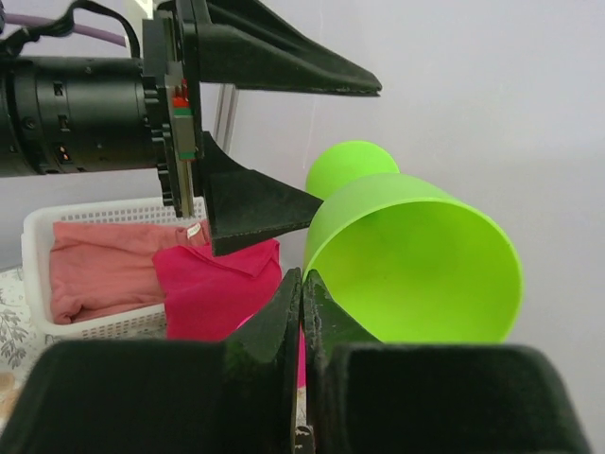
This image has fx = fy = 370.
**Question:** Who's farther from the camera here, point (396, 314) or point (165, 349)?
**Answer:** point (396, 314)

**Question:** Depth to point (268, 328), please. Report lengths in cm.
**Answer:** 9 cm

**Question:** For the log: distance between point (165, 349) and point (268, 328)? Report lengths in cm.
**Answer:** 5 cm

